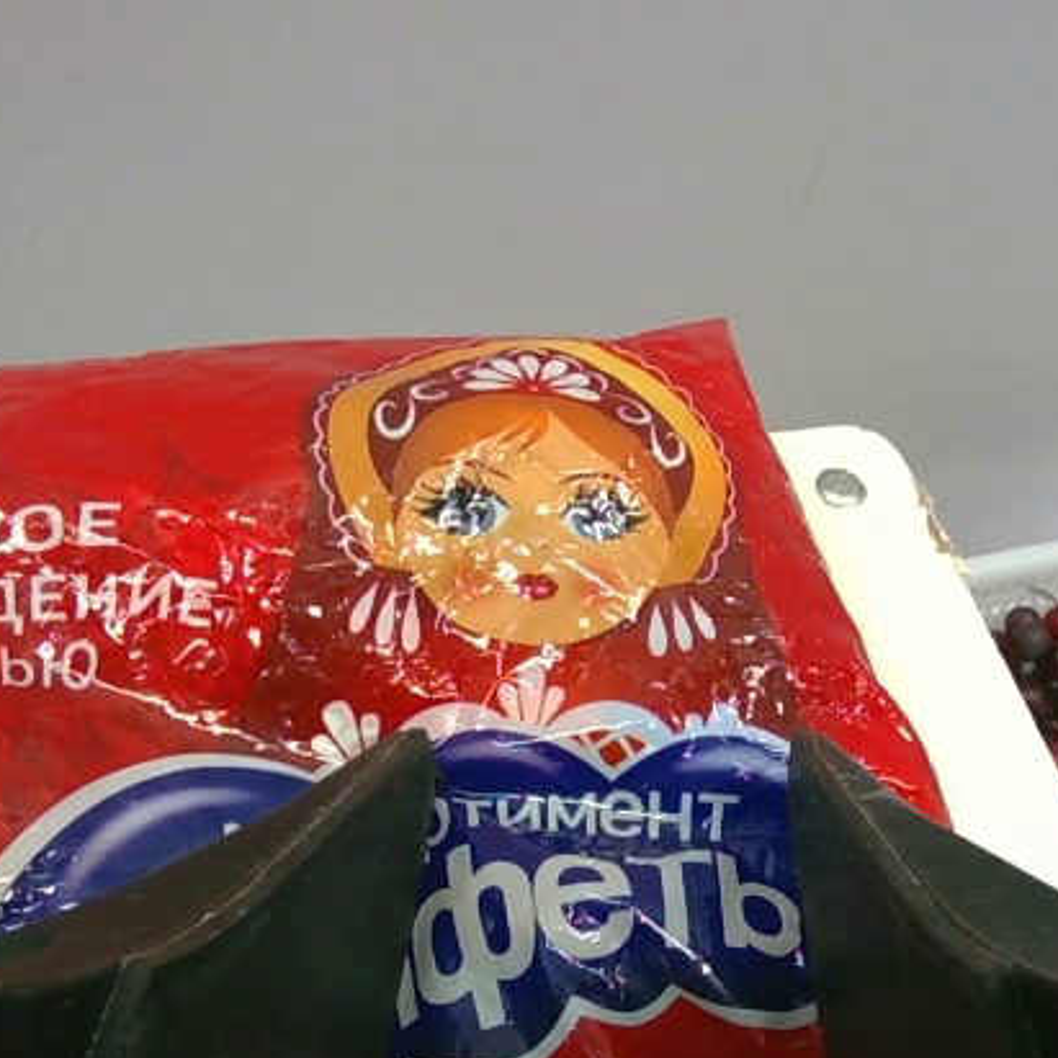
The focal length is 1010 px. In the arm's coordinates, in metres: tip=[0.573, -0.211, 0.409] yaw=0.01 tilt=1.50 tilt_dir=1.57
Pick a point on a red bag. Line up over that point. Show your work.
Red bag: pixel (145, 590)
Spot straight below the gripper: (604, 757)
Gap right in the picture ≈ -0.070 m
Gap up in the picture ≈ 0.020 m
Picture right, in the arm's axes = (cos(yaw), sin(yaw)) = (cos(0.01), sin(0.01)) = (1.000, 0.010)
Picture up, in the arm's axes = (-sin(yaw), cos(yaw)) = (-0.010, 1.000)
Move = gap right × picture right + gap up × picture up = -0.070 × (1.000, 0.010) + 0.020 × (-0.010, 1.000) = (-0.070, 0.019) m
Goal = tip + move = (0.573, -0.211) + (-0.070, 0.019) = (0.503, -0.192) m
Length of the move = √((-0.070)² + 0.019²) = 0.073 m
Lined up already (within 0.02 m)? 0.073 ≥ 0.02, so no
